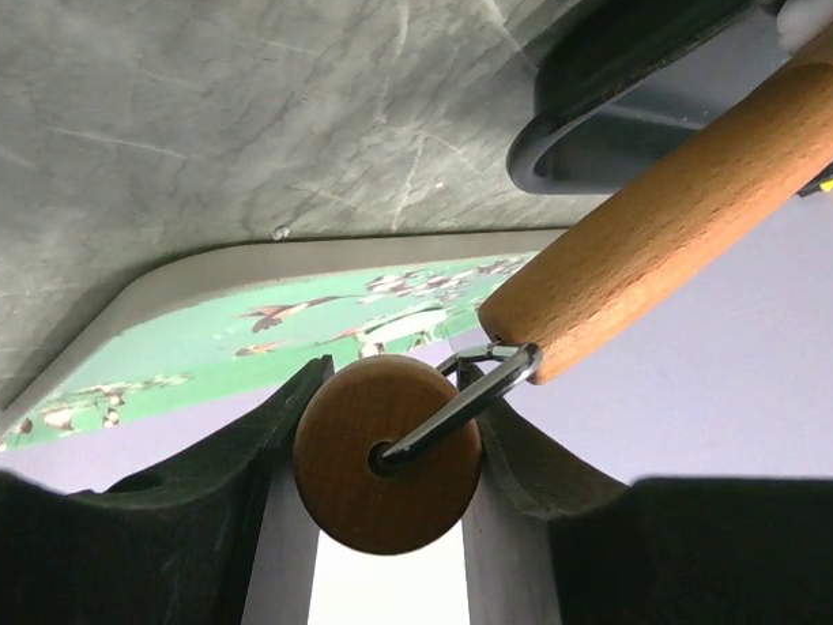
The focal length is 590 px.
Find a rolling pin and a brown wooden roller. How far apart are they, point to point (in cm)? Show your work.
Rolling pin: pixel (387, 441), depth ≈ 9.9 cm
Brown wooden roller: pixel (624, 258), depth ≈ 11.8 cm
Difference across the image ≈ 5.6 cm
Depth difference = 11.8 - 9.9 = 1.9 cm
Straight-line distance = sqrt(difference across the image^2 + depth difference^2) = sqrt(5.6^2 + 1.9^2) = 5.9 cm
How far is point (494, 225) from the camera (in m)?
0.306
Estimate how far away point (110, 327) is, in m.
0.201
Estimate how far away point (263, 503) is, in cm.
8.0
